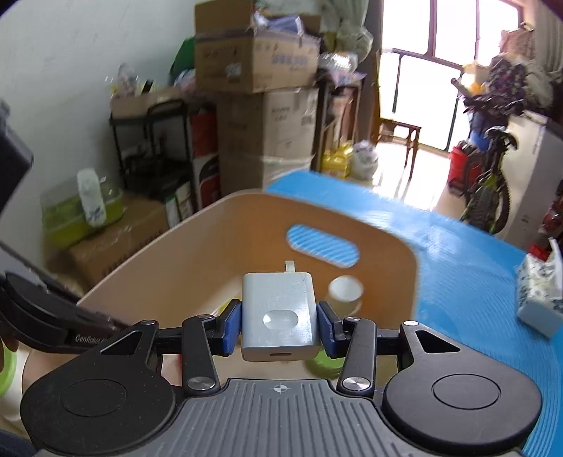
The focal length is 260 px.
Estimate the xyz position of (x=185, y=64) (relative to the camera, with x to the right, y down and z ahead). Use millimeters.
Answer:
(-461, -881, 982)

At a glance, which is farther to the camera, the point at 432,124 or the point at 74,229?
the point at 432,124

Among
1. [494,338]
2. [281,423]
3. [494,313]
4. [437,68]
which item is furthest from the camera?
[437,68]

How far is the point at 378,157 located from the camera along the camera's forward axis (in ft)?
5.524

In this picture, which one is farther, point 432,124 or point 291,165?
point 432,124

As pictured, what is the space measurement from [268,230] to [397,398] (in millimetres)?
256

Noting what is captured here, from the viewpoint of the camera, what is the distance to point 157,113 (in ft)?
2.491

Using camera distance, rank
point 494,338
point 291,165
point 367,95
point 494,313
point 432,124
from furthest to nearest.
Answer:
1. point 432,124
2. point 367,95
3. point 291,165
4. point 494,313
5. point 494,338

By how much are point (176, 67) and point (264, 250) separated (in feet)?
4.142

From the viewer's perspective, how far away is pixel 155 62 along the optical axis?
93.2 cm

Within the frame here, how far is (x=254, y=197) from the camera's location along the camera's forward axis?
277 mm

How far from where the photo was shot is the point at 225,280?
308 millimetres

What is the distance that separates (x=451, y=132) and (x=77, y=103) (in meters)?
3.303

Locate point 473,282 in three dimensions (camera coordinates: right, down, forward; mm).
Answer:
(312, 58, 340)

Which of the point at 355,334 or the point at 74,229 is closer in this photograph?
the point at 355,334

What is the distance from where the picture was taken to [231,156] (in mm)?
1024

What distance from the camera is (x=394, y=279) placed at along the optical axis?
0.227 meters

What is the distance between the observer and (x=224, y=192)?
1168mm

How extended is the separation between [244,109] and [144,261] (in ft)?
2.751

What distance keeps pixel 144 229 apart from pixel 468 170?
5.941ft

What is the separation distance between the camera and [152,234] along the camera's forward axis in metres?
0.905

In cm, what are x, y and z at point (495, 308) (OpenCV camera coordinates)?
(33.0, 9.5, 29.5)

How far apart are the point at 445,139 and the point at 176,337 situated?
329.9cm
